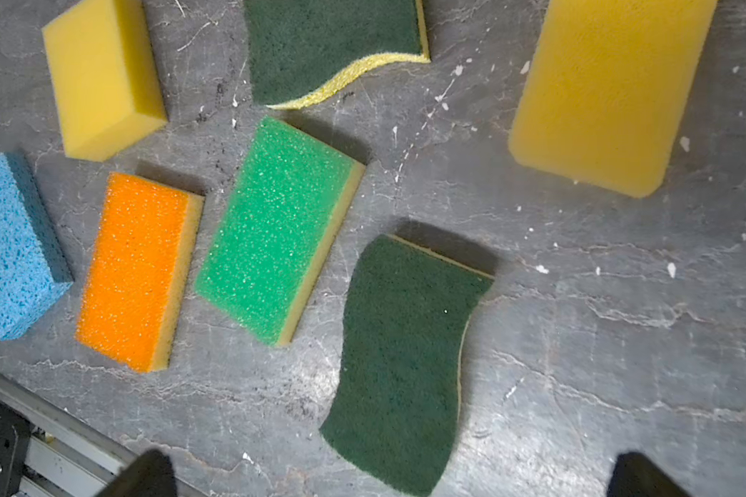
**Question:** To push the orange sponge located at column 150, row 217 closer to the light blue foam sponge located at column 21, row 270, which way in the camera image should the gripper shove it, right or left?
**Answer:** left

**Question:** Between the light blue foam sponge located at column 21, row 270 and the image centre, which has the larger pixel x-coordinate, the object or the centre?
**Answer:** the centre

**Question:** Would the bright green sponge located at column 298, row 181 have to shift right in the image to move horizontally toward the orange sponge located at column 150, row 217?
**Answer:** no

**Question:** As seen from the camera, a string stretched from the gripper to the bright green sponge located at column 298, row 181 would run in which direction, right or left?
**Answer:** left

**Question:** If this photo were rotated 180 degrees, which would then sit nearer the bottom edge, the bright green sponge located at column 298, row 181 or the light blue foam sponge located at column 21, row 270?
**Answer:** the bright green sponge

